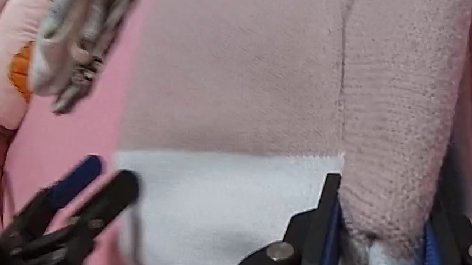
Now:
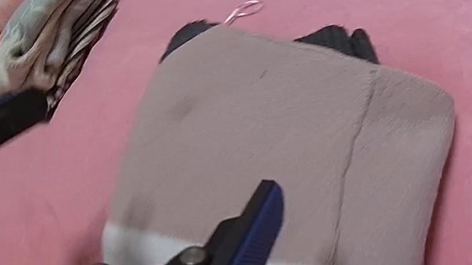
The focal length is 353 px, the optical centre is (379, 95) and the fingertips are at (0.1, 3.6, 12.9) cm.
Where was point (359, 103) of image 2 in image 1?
out of view
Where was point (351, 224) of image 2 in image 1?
[356, 81]
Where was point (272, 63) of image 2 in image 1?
out of view
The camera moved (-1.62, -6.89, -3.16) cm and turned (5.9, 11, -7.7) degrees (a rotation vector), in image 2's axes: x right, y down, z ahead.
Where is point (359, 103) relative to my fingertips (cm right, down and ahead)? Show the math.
Same point in image 1: out of view, so can't triangulate
Depth ≈ 22.3 cm
Right of the camera = (x - centre x) × depth / focal length = (359 - 379) × 22.3 / 353 = -1.3 cm
Down from the camera = (y - centre y) × depth / focal length = (103 - 95) × 22.3 / 353 = 0.5 cm
Offset = (right, down, depth) - fingertips = (-1.3, 0.5, 22.3) - (0.1, 3.6, 12.9) = (-1.4, -3.1, 9.4) cm
Is that point where the fingertips would close? no
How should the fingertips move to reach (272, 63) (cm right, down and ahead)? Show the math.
Same point in image 1: out of view, so can't triangulate
Depth ≈ 24.0 cm
Right of the camera ≈ -7.6 cm
Down from the camera ≈ -2.3 cm
Offset = (right, down, depth) - fingertips = (-7.6, -2.3, 24.0) - (0.1, 3.6, 12.9) = (-7.7, -5.9, 11.1) cm
Is that point where the fingertips would close? no
